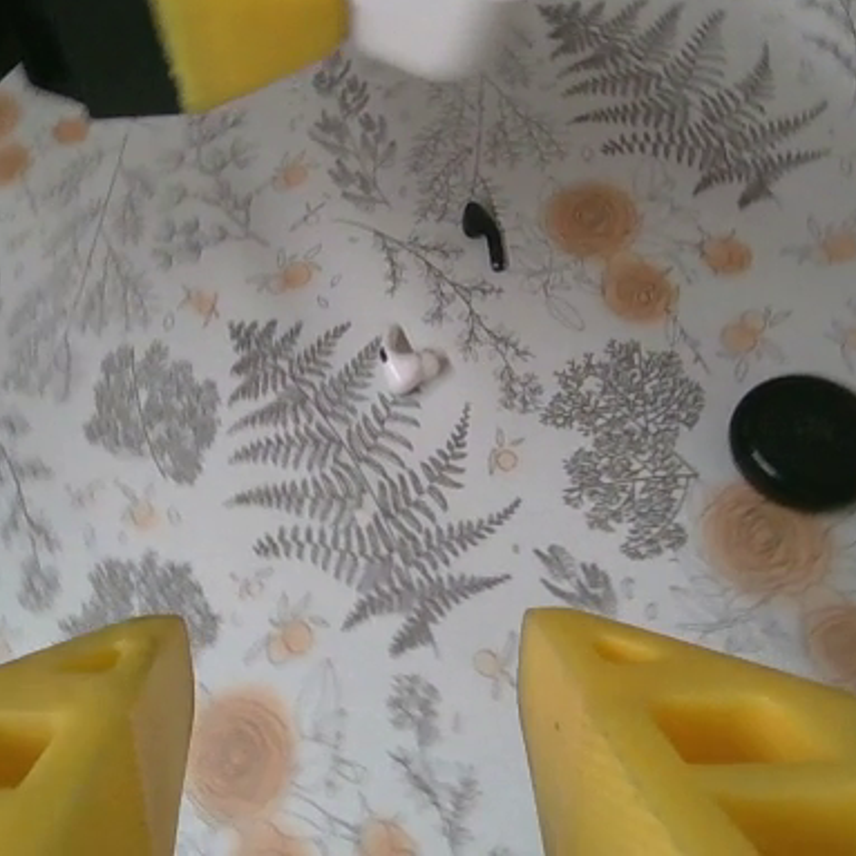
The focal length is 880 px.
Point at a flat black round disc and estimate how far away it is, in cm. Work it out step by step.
Pixel: (807, 441)
Opposite edges: (782, 505), (832, 381)
Span in pixels = sqrt((832 - 782)^2 + (505 - 381)^2) = 134 px
True span ≈ 4.7 cm
Distance = focal length * true span / span in pixels = 880 * 4.7 / 134 = 30.9 cm
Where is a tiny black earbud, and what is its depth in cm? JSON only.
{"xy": [488, 238], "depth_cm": 37.7}
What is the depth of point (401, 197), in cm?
40.3
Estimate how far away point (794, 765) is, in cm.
6.0
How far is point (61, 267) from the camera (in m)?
0.420
